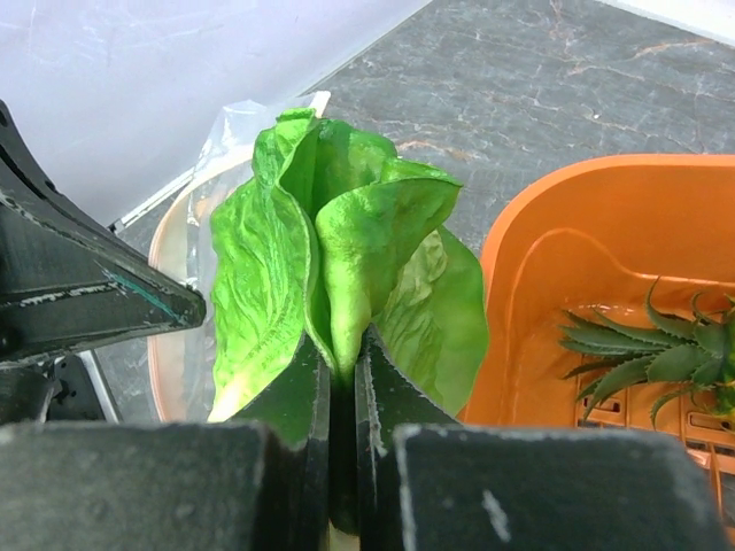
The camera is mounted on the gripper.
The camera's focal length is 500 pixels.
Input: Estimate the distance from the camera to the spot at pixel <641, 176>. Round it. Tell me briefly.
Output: The depth at the spot at pixel <641, 176> is 11 inches.
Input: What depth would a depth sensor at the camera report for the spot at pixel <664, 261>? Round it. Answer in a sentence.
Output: From the look of it, the spot at pixel <664, 261> is 13 inches from the camera.
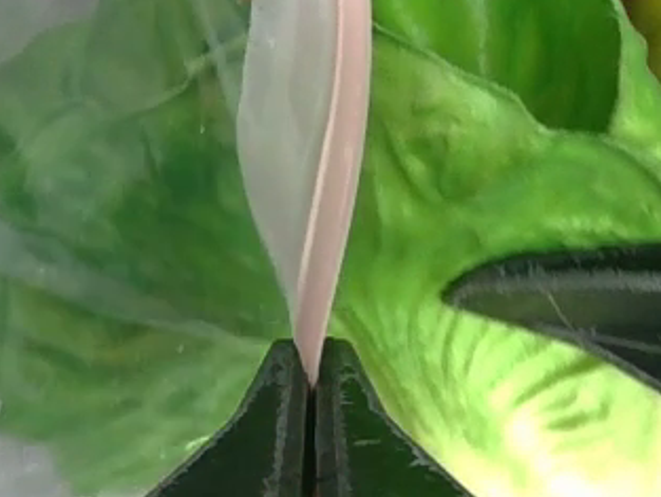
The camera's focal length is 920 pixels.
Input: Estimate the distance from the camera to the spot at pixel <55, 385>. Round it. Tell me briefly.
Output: The depth at the spot at pixel <55, 385> is 7 inches.
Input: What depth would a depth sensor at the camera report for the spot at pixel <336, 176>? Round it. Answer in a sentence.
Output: From the look of it, the spot at pixel <336, 176> is 5 inches from the camera.
